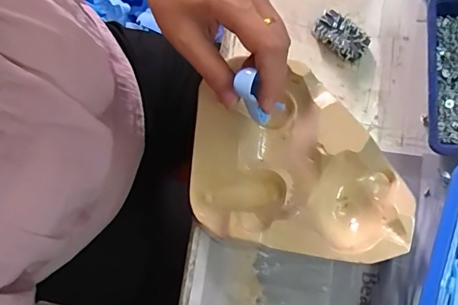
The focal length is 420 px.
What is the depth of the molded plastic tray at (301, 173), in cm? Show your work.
Opposite edges: (189, 195), (414, 196)
True size ≈ 19.5 cm
Apparent size = √((414 - 189)² + (196 - 195)²) = 225 px
Depth = focal length · true size / apparent size = 420 · 19.5 / 225 = 36.4 cm
